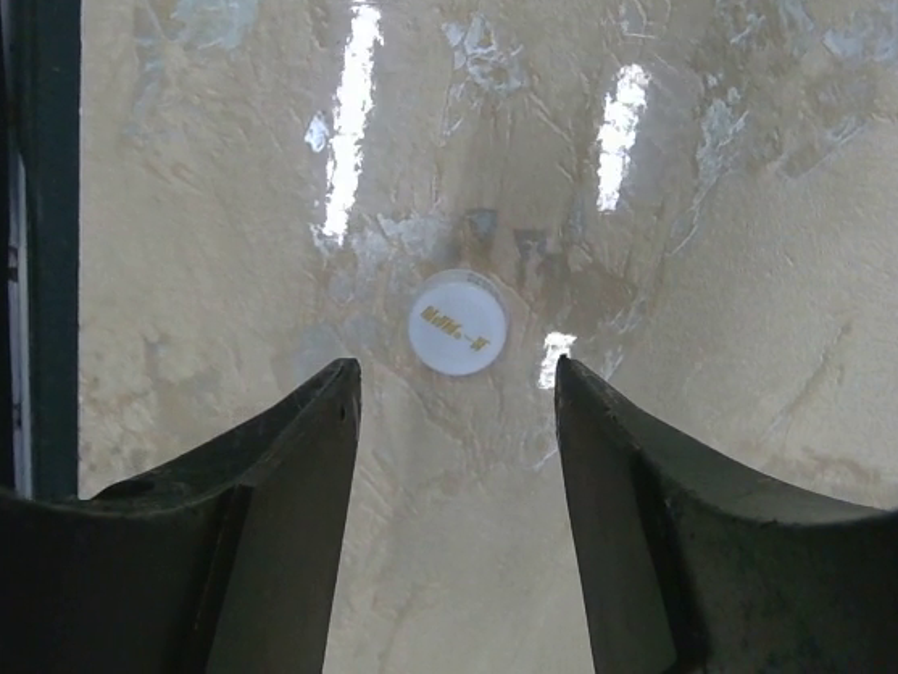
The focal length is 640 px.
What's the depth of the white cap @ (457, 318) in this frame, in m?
0.196
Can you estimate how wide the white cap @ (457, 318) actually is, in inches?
1.2
